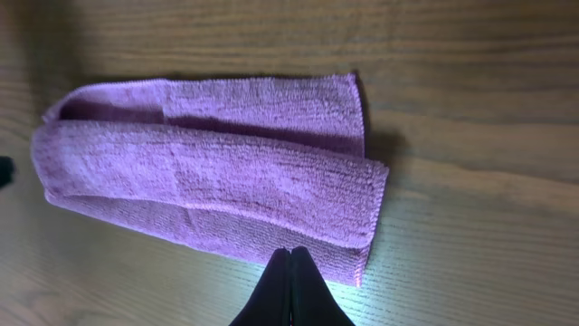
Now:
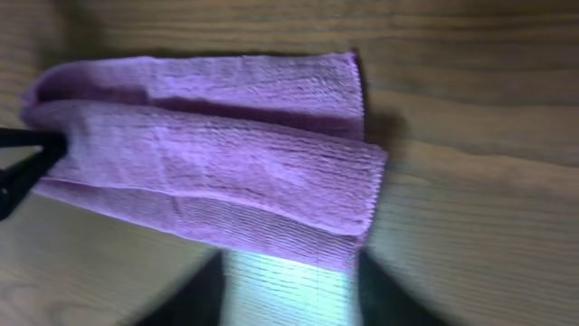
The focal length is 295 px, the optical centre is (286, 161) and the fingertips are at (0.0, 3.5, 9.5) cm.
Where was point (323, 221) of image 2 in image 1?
[328, 233]
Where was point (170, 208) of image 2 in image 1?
[182, 221]
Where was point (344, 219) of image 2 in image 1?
[348, 232]
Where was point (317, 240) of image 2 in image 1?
[322, 253]
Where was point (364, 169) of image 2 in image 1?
[367, 184]
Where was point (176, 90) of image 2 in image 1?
[189, 110]
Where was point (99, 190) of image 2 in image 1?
[115, 204]
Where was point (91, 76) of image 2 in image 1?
[111, 97]
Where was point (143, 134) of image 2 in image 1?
[158, 150]
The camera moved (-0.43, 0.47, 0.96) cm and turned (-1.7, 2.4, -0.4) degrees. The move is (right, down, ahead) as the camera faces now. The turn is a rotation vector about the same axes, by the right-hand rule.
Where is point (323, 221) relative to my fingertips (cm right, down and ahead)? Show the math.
Same point in image 1: (328, 233)
Lens distortion: small
Corrected for the turn = (328, 233) rotated by (1.7, -2.4, 0.4) degrees = (315, 224)
Shift in x = 315 - 323 = -8 px, too small to triangulate
Depth by eye ≈ 18.3 cm
Right of the camera = (x - centre x) · depth / focal length = (323 - 286) · 18.3 / 295 = 2.3 cm
Down from the camera = (y - centre y) · depth / focal length = (221 - 161) · 18.3 / 295 = 3.7 cm
Offset = (right, down, depth) - fingertips = (2.3, 3.7, 18.3) - (0.0, 3.5, 9.5) = (2.3, 0.2, 8.8) cm
Would the fingertips close on that exact spot? no
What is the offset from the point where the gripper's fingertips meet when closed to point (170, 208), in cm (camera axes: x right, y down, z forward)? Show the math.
Same point in image 1: (182, 221)
Lens distortion: small
Corrected for the turn = (182, 221) rotated by (1.7, -2.4, 0.4) degrees = (168, 212)
Shift in y = 212 - 208 = 4 px, too small to triangulate
Depth by eye ≈ 22.4 cm
Right of the camera = (x - centre x) · depth / focal length = (170 - 286) · 22.4 / 295 = -8.8 cm
Down from the camera = (y - centre y) · depth / focal length = (208 - 161) · 22.4 / 295 = 3.6 cm
Offset = (right, down, depth) - fingertips = (-8.8, 3.6, 22.4) - (0.0, 3.5, 9.5) = (-8.8, 0.1, 12.9) cm
Would the fingertips close on that exact spot? no
